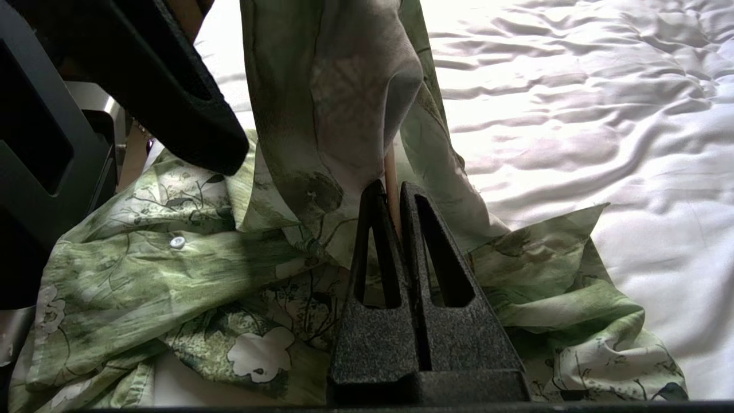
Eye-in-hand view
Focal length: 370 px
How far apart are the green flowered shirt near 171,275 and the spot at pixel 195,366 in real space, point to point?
The distance from the green flowered shirt near 171,275 to the spot at pixel 195,366 is 0.080 m.

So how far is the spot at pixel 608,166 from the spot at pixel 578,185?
distance from the spot at pixel 608,166 to the spot at pixel 578,185 is roughly 0.043 m

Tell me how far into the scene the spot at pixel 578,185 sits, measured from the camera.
In camera coordinates, the spot at pixel 578,185 has a depth of 0.359 m.

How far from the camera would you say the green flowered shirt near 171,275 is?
The z-distance from the camera to the green flowered shirt near 171,275 is 0.303 m.

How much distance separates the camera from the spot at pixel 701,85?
The spot at pixel 701,85 is at a depth of 0.425 m.

